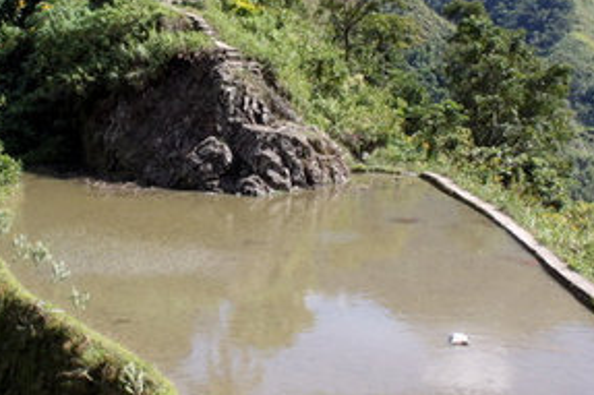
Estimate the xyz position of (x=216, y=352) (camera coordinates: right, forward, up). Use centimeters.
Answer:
(-86, 1002, -162)

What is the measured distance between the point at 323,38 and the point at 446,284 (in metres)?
14.0

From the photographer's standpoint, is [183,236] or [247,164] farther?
[247,164]

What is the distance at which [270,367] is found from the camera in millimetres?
9748

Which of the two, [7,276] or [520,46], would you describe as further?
[520,46]

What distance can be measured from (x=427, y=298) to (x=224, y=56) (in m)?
7.21

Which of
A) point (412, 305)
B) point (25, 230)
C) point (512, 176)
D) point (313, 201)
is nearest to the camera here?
point (412, 305)

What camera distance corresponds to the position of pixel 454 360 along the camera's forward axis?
9.98m

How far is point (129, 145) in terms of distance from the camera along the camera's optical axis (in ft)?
57.9

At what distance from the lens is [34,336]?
9794 mm

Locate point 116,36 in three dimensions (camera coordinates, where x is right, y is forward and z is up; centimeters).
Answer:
(-359, 1820, 321)

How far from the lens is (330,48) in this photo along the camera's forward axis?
23.0 metres

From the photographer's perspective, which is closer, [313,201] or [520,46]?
[313,201]

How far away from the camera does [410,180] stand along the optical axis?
1878 cm

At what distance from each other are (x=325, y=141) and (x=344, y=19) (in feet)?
37.0

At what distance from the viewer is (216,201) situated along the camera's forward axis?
16.3m

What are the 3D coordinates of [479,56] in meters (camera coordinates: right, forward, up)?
(5.28, 27.47, 4.12)

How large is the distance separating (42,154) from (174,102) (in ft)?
10.2

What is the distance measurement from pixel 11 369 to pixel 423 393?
4.30 metres

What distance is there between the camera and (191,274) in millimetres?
12494

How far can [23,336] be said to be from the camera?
994 cm

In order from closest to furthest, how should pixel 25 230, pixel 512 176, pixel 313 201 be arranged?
pixel 25 230
pixel 313 201
pixel 512 176

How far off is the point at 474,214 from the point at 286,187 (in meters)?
3.34
